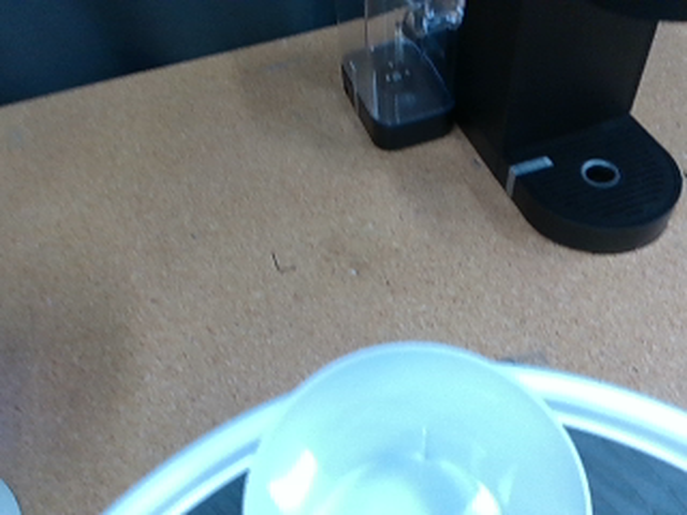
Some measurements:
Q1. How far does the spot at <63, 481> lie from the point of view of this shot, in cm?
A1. I'd estimate 41.2 cm.

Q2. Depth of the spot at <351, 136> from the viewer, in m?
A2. About 0.598 m from the camera.

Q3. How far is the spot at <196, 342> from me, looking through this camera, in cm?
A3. Close to 47.0 cm.

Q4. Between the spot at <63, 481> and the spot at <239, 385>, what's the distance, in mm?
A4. I'd say 121 mm.

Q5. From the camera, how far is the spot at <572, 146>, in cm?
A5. Close to 52.7 cm.

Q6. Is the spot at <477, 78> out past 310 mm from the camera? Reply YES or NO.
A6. YES.

